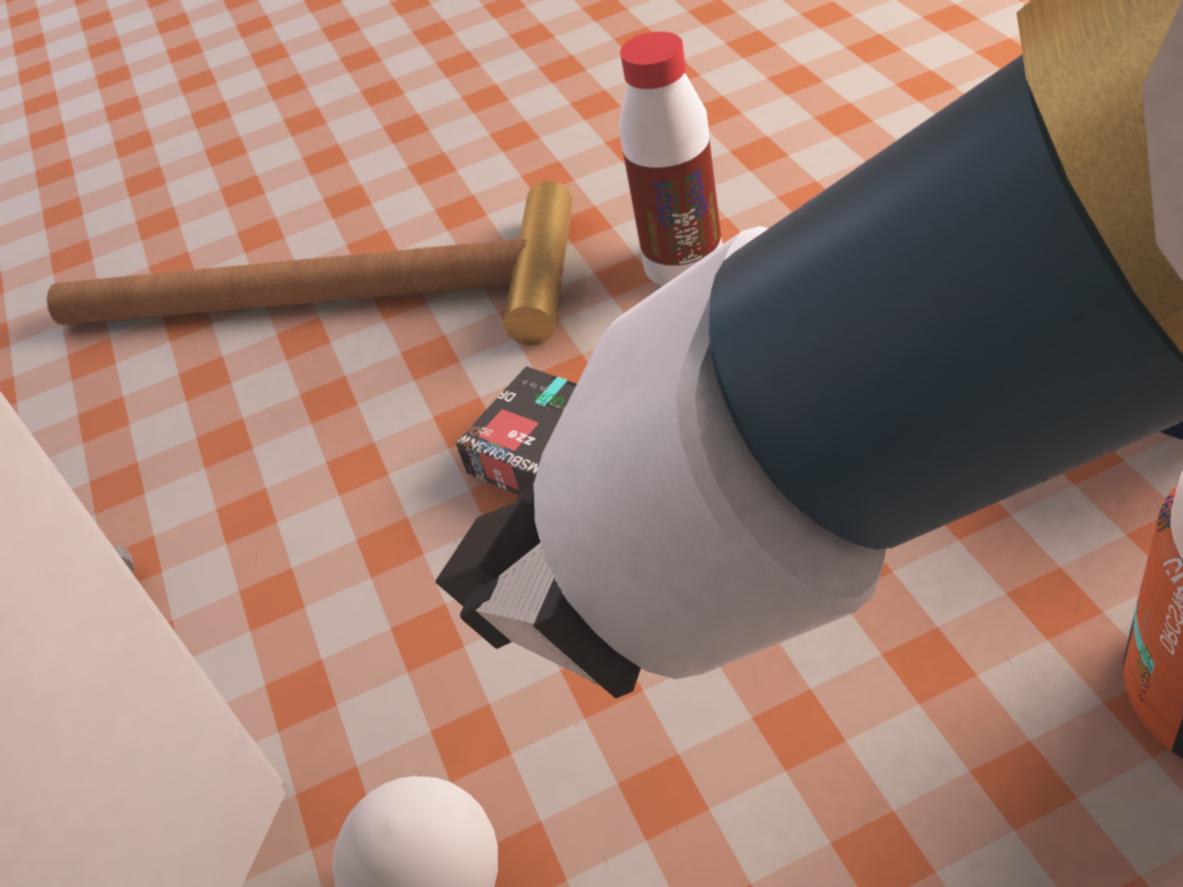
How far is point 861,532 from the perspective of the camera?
0.720 feet

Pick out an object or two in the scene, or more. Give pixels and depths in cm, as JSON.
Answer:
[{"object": "hammer", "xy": [354, 278], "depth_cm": 68.0}]

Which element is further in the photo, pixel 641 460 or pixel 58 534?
pixel 58 534

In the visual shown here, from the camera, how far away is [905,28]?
2.618 ft

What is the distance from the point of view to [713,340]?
219 millimetres

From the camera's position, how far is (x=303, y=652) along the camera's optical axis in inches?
20.95

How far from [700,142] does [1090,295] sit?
1.461 ft

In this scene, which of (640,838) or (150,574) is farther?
(150,574)

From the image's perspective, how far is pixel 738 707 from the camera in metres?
0.477

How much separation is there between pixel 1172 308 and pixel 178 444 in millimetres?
559

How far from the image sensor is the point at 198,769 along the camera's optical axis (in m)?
0.429

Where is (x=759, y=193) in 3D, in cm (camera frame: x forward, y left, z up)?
(70.2, -9.6, 14.3)

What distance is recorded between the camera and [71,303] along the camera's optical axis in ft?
2.332

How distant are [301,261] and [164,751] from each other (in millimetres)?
349

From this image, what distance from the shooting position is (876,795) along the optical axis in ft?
1.451

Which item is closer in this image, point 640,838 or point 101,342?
point 640,838

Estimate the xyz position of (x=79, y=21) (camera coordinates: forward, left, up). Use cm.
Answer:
(103.4, 43.2, 35.6)

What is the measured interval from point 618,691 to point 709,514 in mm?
50
